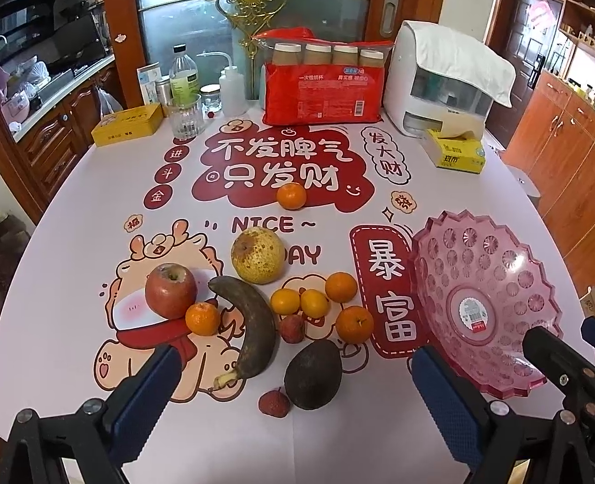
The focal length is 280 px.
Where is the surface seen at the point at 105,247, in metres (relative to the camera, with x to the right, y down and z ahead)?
(-0.317, 0.002, 0.388)

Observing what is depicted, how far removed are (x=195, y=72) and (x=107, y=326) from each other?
606mm

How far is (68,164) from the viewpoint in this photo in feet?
3.96

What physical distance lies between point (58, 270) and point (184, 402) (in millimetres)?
329

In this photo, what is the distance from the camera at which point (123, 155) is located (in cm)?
55.3

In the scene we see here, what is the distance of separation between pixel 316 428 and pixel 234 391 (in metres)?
0.10

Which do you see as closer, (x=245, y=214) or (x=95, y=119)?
(x=245, y=214)

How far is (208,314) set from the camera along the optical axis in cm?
30.0

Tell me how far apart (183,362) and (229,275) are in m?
0.13

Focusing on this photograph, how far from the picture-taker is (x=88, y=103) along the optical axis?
1282 mm

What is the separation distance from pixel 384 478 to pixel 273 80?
69.5 cm

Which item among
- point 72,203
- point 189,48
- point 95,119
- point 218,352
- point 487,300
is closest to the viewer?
point 218,352

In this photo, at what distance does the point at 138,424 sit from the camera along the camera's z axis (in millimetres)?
66

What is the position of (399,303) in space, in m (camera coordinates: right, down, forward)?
(0.137, 0.081, 0.356)

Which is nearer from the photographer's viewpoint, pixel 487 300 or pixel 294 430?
pixel 294 430

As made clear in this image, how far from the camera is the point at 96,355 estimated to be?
0.28 metres

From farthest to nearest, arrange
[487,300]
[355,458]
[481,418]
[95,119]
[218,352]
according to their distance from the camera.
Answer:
[95,119] > [487,300] > [218,352] > [355,458] > [481,418]

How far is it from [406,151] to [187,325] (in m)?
0.57

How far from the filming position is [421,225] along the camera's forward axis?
450 millimetres

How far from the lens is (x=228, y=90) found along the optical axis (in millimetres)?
600

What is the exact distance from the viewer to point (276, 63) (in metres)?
0.51

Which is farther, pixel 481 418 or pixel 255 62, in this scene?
pixel 255 62

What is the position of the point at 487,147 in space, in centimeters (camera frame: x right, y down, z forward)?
(56.6, -29.7, 67.6)
